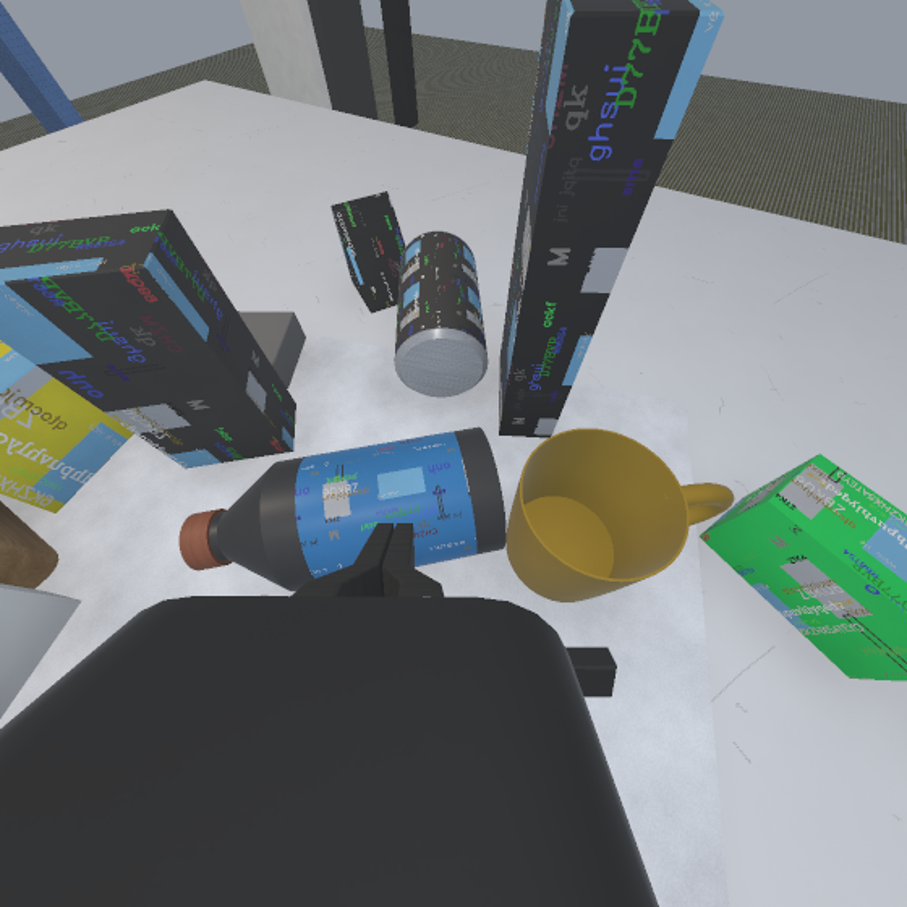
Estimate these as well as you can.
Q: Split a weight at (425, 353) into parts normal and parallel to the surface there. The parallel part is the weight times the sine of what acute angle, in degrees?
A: 90 degrees
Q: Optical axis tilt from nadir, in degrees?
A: 30 degrees
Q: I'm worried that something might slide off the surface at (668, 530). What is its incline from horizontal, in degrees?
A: 89 degrees
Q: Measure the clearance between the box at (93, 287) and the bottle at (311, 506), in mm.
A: 39 millimetres
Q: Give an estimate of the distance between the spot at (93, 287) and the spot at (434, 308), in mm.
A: 162 millimetres
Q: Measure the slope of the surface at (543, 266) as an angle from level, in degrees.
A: 90 degrees
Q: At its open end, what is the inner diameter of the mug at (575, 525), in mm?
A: 68 millimetres
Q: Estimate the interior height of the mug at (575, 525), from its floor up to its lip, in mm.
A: 74 millimetres
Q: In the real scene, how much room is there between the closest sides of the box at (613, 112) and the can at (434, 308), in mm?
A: 11 millimetres
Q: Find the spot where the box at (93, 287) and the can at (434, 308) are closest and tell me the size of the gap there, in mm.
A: 82 millimetres
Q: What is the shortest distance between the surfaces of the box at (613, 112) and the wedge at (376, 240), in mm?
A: 112 millimetres
